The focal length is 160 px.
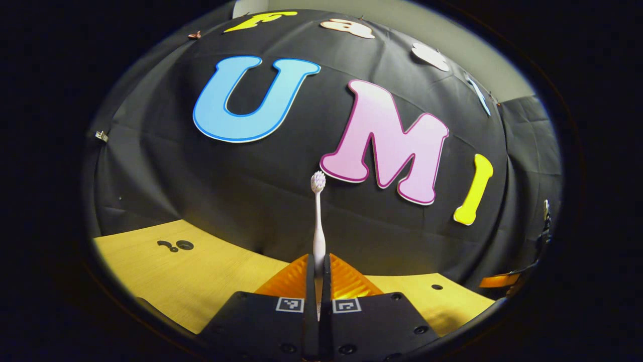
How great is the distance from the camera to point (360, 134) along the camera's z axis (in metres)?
0.352

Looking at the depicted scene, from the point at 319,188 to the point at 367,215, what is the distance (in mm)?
271

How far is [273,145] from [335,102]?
187 mm

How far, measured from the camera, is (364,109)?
344mm

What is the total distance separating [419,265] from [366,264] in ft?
0.777

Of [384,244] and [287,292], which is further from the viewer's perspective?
[384,244]

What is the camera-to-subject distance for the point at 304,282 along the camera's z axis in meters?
0.084

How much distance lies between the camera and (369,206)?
383mm

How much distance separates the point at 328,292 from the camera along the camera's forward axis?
0.072m

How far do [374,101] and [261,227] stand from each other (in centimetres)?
47.1

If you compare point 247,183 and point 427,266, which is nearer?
point 247,183

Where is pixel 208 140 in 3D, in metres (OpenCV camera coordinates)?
(-0.290, -0.131, 0.328)

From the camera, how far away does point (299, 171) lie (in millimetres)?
361

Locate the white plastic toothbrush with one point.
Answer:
(318, 221)

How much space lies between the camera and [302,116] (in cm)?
33.8

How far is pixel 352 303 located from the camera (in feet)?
0.186

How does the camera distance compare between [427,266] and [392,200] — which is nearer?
[392,200]

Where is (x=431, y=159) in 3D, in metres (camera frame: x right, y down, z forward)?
(0.314, -0.083, 0.373)
